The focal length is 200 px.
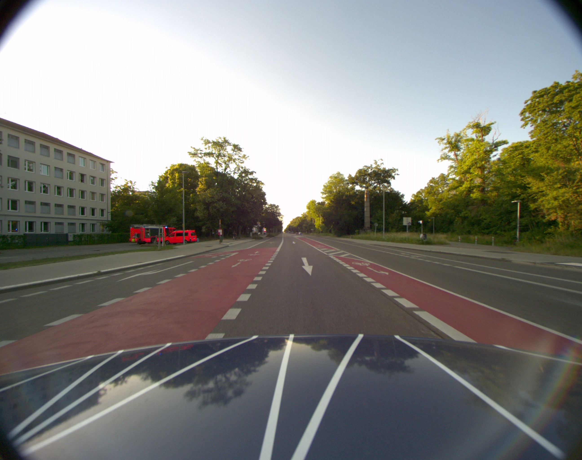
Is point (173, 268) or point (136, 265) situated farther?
point (136, 265)

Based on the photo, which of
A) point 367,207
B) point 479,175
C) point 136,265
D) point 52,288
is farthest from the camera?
point 367,207

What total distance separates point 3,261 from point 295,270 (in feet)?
71.4

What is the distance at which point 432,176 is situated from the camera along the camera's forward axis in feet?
243

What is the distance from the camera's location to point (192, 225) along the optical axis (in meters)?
48.0

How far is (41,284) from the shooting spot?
24.2ft

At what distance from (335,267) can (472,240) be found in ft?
92.4

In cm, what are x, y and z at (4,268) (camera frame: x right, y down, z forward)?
(-1539, 195, 1094)

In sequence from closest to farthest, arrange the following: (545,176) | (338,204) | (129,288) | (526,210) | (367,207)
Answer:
(129,288)
(545,176)
(526,210)
(367,207)
(338,204)

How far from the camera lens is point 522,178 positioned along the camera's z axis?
22.1 meters

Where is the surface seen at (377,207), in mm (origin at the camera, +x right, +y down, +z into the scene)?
(20929, -5935, 49915)

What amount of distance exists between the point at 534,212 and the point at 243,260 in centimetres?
2993

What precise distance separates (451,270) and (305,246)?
1395 centimetres

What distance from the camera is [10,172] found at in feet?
99.5

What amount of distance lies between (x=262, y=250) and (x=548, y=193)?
25728 millimetres

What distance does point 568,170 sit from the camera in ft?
61.6

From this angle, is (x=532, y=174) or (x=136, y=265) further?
(x=532, y=174)

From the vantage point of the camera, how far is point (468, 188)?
3286cm

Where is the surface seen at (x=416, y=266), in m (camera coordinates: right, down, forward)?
(5.96, 1.65, 9.83)

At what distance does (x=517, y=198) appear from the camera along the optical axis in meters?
21.2

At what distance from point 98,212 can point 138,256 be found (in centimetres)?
4059

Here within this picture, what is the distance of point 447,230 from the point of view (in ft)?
148
